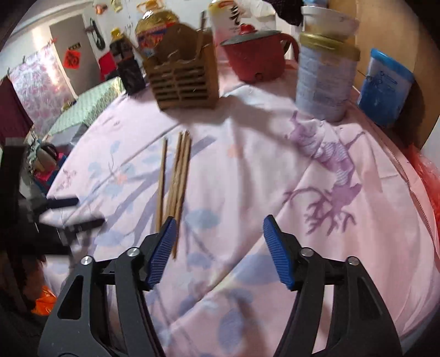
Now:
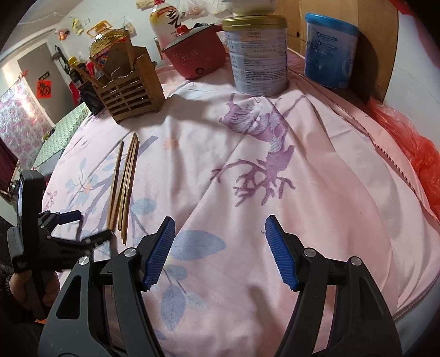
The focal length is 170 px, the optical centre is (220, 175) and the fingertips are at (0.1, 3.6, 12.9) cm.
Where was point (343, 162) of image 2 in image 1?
[387, 203]
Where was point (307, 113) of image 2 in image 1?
[366, 150]
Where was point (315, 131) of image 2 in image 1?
[371, 171]
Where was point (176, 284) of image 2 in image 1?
[238, 308]
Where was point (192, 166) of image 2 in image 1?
[262, 183]
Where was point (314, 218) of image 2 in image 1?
[368, 254]
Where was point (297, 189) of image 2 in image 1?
[359, 226]
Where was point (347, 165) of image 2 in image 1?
[390, 206]
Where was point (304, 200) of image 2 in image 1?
[363, 238]
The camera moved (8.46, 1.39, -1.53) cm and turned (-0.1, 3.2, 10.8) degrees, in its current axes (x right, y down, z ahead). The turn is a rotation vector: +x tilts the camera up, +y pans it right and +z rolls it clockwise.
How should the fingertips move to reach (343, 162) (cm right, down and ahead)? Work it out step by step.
Same point in image 1: (387, 203)
Lens distortion: too large to triangulate
Depth by eye ~ 18.3 cm
Right of the camera ~ 16.4 cm
Down from the camera ~ -1.8 cm
From the fingertips = (right, down, depth) - fingertips = (16.4, -1.8, 18.3) - (0.1, 3.6, 12.9) = (16.3, -5.4, 5.4) cm
Between the fingers? no
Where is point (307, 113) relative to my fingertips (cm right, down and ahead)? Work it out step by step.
Same point in image 1: (366, 150)
Lens distortion: too large to triangulate
Depth by eye ~ 23.6 cm
Right of the camera ~ 14.0 cm
Down from the camera ~ -10.2 cm
From the fingertips = (right, down, depth) - fingertips = (14.0, -10.2, 23.6) - (0.1, 3.6, 12.9) = (13.9, -13.8, 10.7) cm
Between the fingers? no
